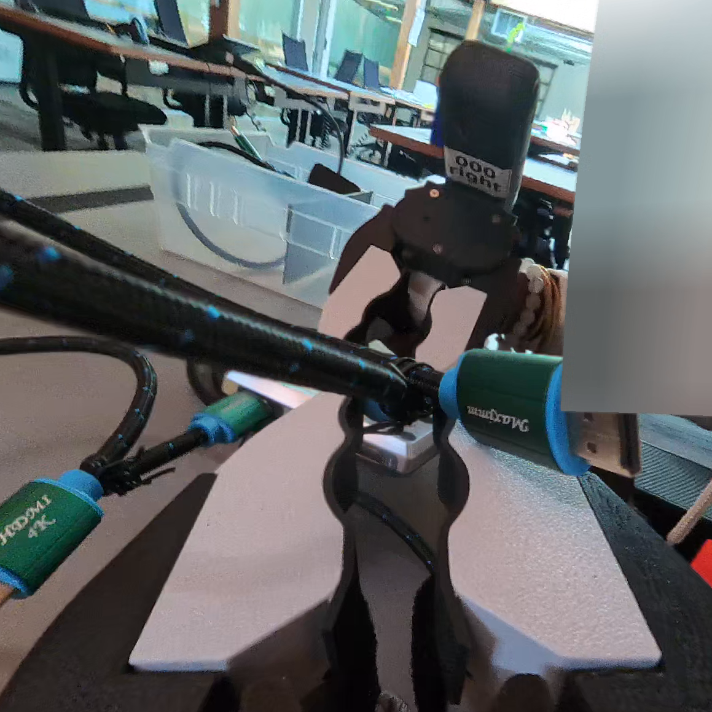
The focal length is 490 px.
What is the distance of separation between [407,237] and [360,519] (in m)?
0.158

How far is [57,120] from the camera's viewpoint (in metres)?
2.408

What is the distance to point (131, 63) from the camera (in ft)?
7.659

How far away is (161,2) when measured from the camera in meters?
3.808

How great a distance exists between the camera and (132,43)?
2423 mm

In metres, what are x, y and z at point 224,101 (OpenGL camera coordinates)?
(-0.760, 1.489, -3.338)

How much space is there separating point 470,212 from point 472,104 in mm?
69

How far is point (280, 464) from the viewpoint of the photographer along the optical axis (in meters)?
0.096

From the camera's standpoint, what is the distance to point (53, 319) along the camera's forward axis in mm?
56

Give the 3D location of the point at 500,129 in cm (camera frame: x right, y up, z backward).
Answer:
(6.9, 10.2, -24.2)

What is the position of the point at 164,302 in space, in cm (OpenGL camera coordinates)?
(-2.0, 0.5, -5.7)

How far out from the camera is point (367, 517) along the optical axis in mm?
245

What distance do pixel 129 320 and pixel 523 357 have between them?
6.0 centimetres

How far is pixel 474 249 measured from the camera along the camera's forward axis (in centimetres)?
28.4

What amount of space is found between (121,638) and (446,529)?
49 millimetres

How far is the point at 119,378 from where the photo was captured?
0.311 metres
